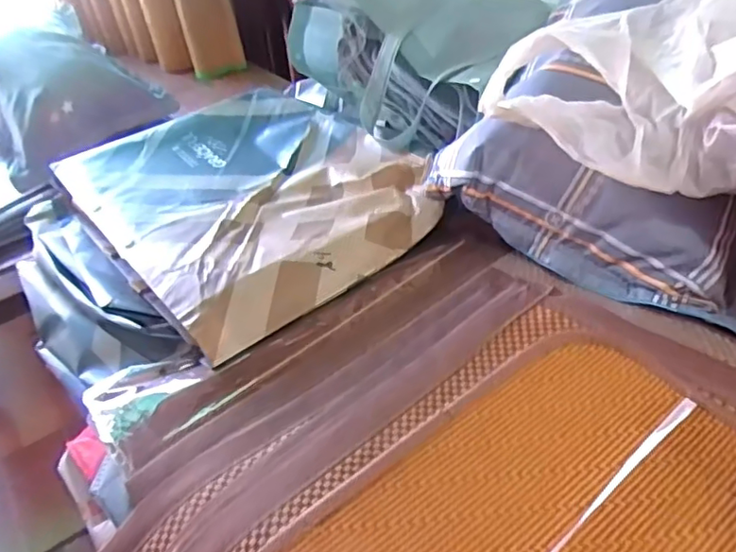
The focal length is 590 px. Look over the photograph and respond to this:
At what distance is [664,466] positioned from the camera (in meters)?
0.43

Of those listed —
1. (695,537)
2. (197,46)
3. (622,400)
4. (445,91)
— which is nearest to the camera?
(695,537)

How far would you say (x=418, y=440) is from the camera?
0.46 metres

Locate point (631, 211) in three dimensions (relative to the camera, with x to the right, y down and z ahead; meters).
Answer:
(0.270, -0.066, 0.608)

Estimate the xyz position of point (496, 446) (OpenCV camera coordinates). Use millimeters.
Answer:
(98, 130, 452)

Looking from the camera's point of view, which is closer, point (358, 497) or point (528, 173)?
point (358, 497)

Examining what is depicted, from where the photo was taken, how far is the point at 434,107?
818mm

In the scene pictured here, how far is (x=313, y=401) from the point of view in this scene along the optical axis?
0.54 m

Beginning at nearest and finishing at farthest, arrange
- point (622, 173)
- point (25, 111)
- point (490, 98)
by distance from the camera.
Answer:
1. point (622, 173)
2. point (490, 98)
3. point (25, 111)

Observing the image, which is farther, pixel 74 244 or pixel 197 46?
pixel 197 46

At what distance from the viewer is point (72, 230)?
925 millimetres

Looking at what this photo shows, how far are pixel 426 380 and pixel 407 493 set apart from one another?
0.410 feet

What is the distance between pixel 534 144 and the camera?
24.95 inches

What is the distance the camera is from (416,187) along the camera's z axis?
2.473ft

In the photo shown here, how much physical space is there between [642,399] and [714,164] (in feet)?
0.73

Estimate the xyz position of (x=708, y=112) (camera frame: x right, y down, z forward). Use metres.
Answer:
(0.296, -0.142, 0.516)

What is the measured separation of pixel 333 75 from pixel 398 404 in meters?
0.65

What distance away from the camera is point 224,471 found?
480 millimetres

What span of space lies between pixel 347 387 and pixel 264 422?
81 mm

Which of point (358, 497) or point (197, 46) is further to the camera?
point (197, 46)

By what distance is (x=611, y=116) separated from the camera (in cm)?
60.0

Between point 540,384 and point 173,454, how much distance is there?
0.31 m

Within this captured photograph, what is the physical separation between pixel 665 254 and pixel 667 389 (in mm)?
181
